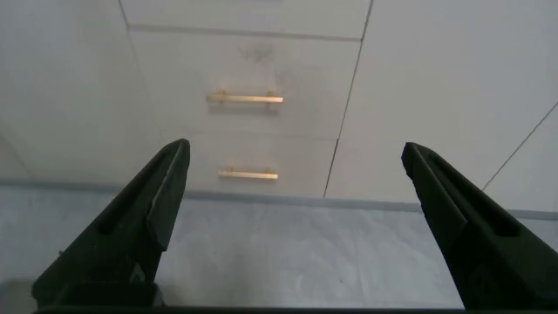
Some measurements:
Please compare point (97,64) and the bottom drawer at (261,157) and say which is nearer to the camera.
point (97,64)
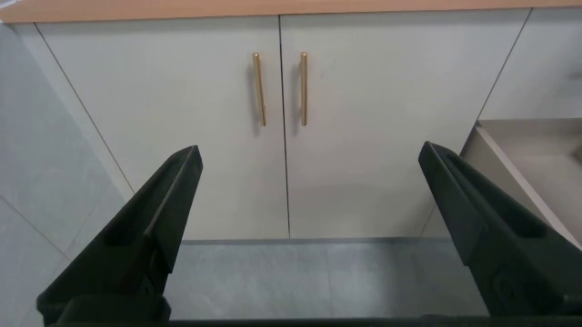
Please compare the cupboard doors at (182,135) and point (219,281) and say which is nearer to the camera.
the cupboard doors at (182,135)
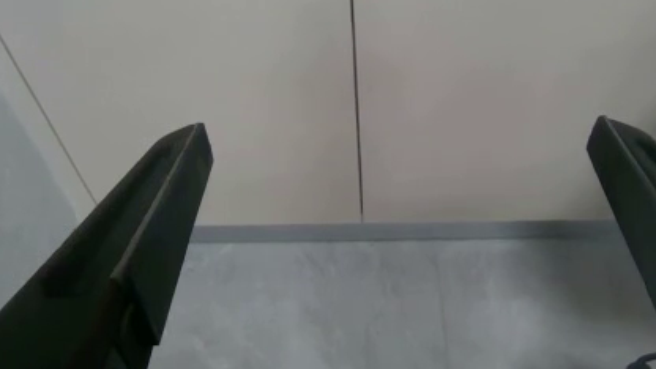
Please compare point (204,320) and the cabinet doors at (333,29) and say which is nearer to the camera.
the cabinet doors at (333,29)
